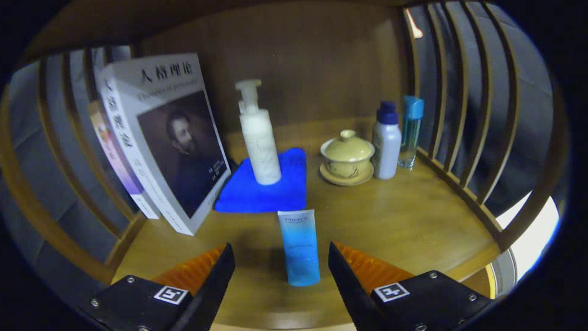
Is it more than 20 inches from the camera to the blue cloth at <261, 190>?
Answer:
No.
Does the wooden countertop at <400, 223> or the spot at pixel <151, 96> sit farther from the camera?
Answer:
The wooden countertop at <400, 223>.
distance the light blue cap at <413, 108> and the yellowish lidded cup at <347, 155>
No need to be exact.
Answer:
6 inches.
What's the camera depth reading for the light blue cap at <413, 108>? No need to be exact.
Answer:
10 inches.
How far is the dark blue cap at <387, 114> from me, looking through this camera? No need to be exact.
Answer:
10 inches.
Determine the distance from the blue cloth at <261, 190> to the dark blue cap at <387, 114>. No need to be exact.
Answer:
9 inches.
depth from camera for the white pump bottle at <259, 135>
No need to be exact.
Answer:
10 inches.
